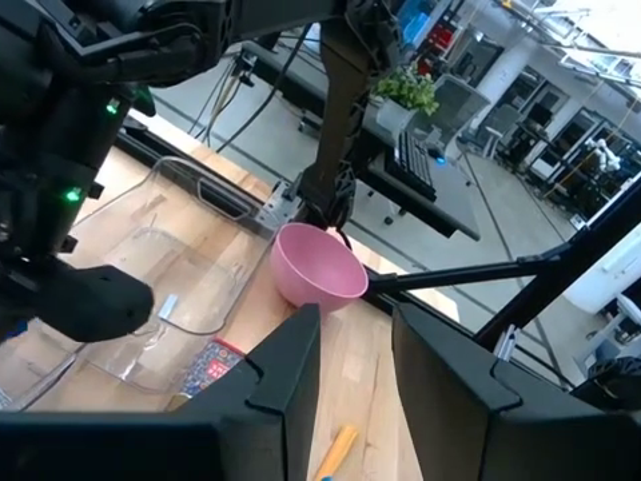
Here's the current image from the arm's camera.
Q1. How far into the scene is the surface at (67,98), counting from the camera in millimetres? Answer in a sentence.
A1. The range from the camera to the surface at (67,98) is 235 mm.

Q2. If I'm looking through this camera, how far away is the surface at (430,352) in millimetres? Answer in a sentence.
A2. In camera coordinates, the surface at (430,352) has a depth of 78 mm.

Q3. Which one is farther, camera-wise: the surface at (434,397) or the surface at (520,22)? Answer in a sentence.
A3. Looking at the surface at (434,397) and the surface at (520,22), the one further back is the surface at (520,22).

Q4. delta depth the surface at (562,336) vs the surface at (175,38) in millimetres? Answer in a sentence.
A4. Relative to the camera, the surface at (562,336) is deeper than the surface at (175,38) by 3015 mm.

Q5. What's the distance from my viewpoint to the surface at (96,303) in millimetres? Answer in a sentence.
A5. The z-distance from the camera to the surface at (96,303) is 242 mm.

